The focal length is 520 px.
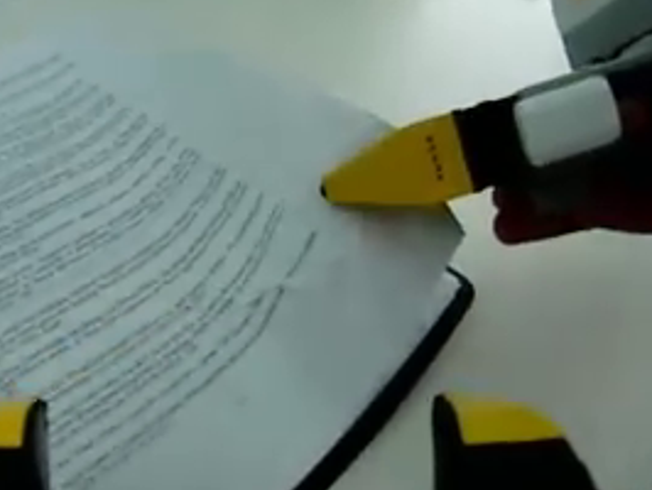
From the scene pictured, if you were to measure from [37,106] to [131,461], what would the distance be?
8.07 inches

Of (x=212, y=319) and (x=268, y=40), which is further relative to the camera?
(x=268, y=40)

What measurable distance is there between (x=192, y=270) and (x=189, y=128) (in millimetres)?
97

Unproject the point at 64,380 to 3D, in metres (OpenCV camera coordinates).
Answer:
(-0.088, 0.051, 0.161)

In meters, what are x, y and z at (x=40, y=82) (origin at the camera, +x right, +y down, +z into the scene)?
(-0.171, -0.095, 0.266)

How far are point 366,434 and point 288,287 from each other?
68 millimetres

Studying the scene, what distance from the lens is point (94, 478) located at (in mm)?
143

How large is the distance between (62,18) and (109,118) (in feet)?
0.53

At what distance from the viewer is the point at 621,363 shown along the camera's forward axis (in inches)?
9.71

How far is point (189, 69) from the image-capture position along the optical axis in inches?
12.11

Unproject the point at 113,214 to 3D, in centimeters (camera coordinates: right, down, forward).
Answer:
(-9.3, -1.2, 21.5)

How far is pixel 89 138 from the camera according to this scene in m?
0.24

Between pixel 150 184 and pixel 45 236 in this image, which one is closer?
pixel 45 236

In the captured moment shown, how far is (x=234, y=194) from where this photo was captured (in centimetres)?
24.0

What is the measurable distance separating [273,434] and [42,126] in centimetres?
19.8

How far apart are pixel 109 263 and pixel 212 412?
7.6cm

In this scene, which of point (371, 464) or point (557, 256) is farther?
point (557, 256)

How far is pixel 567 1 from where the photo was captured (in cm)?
18.9

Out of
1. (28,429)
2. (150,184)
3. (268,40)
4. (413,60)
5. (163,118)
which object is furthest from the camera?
(413,60)

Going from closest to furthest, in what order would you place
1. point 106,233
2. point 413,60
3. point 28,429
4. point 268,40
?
point 28,429 < point 106,233 < point 268,40 < point 413,60

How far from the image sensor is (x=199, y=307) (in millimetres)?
196

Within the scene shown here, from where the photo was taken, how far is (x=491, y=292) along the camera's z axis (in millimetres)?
259

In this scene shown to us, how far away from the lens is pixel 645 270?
30.6 cm
